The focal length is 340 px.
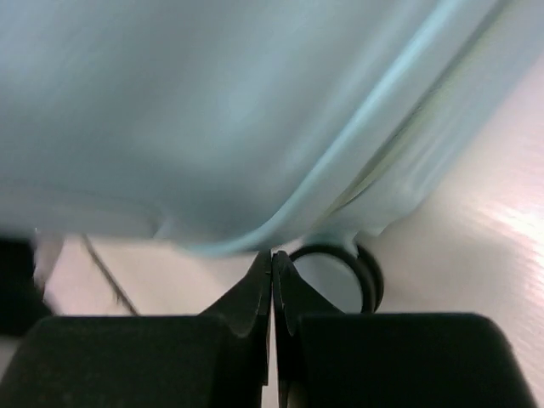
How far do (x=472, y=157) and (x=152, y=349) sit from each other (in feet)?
0.650

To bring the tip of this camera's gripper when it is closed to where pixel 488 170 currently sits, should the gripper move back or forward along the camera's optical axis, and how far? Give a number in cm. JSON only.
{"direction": "forward", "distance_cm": 3.0}

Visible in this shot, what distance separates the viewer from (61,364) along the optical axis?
3.1cm

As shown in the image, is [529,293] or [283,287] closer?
[283,287]

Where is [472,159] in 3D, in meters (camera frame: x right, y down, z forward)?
(0.108, -0.027, 0.184)

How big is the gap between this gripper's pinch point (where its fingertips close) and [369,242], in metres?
0.083

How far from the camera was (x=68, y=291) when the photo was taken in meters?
0.385

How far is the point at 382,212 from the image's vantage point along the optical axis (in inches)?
7.51

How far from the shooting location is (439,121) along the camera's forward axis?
0.176 meters

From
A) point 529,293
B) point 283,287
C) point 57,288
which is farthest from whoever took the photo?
point 57,288

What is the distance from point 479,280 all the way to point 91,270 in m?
0.366

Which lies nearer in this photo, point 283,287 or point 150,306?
point 283,287

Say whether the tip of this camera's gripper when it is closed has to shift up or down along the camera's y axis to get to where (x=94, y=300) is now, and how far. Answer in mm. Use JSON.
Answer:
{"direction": "down", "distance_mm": 77}

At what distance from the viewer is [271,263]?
0.121 m

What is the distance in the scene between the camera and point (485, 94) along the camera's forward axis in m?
0.176

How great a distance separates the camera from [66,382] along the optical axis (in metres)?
0.030

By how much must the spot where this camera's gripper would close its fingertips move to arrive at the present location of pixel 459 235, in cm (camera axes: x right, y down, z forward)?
(10.2, -0.6, 3.4)

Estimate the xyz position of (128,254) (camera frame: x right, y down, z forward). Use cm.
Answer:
(-15.1, 4.7, 33.6)

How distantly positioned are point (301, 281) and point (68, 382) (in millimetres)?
77

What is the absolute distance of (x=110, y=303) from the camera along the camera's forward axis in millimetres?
338

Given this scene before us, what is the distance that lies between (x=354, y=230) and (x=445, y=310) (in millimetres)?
66

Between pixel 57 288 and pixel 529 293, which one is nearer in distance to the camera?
pixel 529 293

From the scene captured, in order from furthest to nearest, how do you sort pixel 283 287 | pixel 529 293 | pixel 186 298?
pixel 186 298 → pixel 529 293 → pixel 283 287

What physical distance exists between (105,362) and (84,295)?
1.301ft

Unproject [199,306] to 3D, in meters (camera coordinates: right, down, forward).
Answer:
(-0.065, 0.081, 0.276)

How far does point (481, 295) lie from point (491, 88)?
109 mm

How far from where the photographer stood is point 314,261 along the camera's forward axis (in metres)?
0.179
